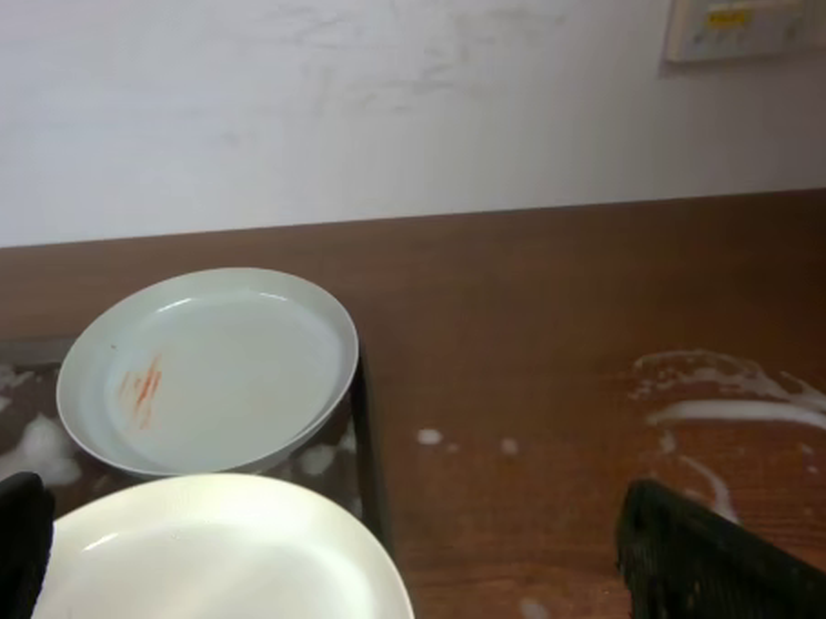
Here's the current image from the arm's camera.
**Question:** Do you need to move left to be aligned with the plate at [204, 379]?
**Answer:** yes

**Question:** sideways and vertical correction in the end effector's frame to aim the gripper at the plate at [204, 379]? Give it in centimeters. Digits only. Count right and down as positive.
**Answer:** -8, 14

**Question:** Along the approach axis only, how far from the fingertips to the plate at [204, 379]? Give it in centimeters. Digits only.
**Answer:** 25

